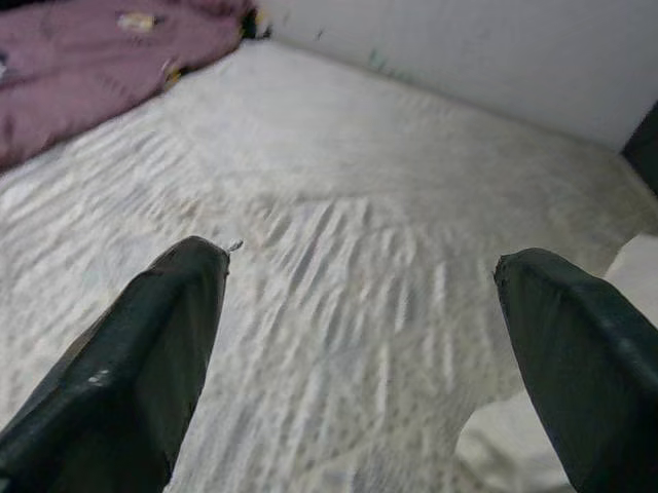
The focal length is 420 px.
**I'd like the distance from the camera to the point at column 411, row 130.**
105.4 cm

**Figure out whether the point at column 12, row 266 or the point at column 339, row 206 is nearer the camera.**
The point at column 12, row 266

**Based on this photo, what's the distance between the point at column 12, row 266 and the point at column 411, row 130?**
87.0 cm

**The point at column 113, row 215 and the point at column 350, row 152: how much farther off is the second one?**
30.6 cm

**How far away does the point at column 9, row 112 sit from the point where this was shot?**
65.0 cm

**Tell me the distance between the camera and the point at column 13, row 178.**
58.7 cm

